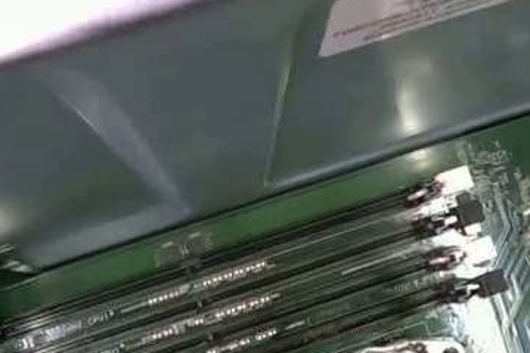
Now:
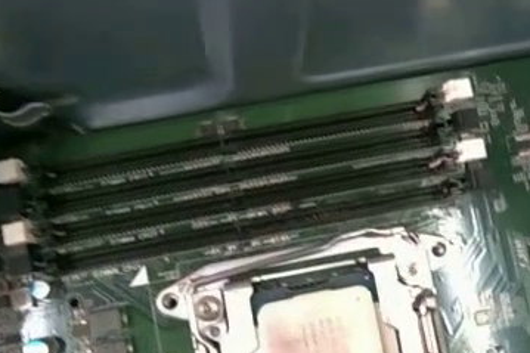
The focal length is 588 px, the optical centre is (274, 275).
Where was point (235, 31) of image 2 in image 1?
[183, 180]
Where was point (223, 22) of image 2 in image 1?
[167, 179]
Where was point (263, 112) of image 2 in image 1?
[231, 224]
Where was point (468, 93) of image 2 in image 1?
[468, 184]
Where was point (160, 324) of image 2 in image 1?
out of view
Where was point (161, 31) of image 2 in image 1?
[92, 200]
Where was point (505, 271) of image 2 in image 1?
out of view
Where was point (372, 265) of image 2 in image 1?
out of view
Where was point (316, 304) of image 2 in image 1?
out of view
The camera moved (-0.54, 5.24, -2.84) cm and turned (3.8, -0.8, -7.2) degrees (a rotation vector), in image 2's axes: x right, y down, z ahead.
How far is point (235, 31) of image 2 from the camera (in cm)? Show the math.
In image 1: (183, 180)
Lens distortion: small
With the camera's turn undone = (183, 180) rotated by (-3.8, 0.8, 7.2) degrees = (202, 210)
Disparity in y = 210 - 31 = 179 px
Pixels from centre = 210 - 275 = -65 px
Depth = (focal length * move down - pixels from centre * move ahead) / disparity = (588 * 5.24 - (-65) * (-2.84)) / 179 = (3081.12 - 184.6) / 179 = 2896.52 / 179 = 16.2 cm
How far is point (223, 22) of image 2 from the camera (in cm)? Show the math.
In image 1: (167, 179)
Lens distortion: small
With the camera's turn undone = (167, 179) rotated by (-3.8, 0.8, 7.2) degrees = (187, 207)
Disparity in y = 207 - 22 = 185 px
Pixels from centre = 207 - 275 = -68 px
Depth = (focal length * move down - pixels from centre * move ahead) / disparity = (588 * 5.24 - (-68) * (-2.84)) / 185 = (3081.12 - 193.12) / 185 = 2888 / 185 = 15.6 cm
